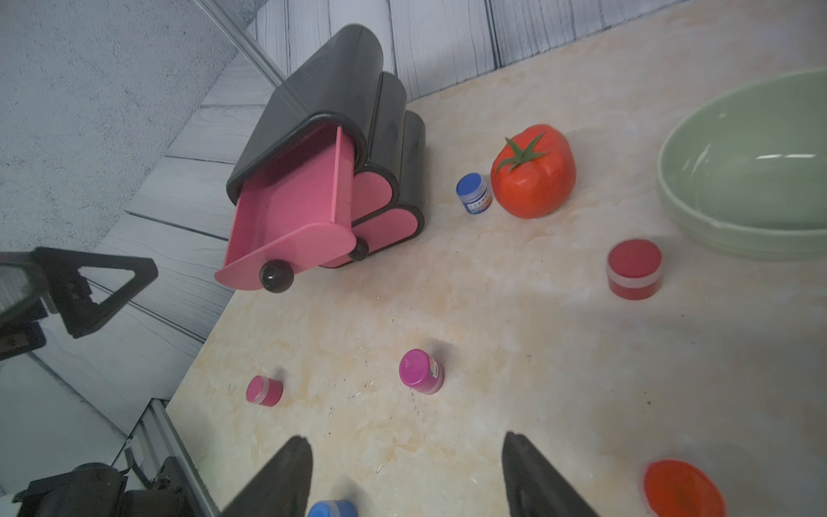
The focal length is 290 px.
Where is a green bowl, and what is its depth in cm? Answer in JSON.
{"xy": [742, 162], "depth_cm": 20.4}
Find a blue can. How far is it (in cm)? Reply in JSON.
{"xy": [472, 187], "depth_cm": 33.1}
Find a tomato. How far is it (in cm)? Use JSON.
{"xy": [532, 169], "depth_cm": 25.3}
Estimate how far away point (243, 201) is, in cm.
33.9
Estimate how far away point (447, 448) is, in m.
0.25
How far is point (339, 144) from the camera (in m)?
0.27
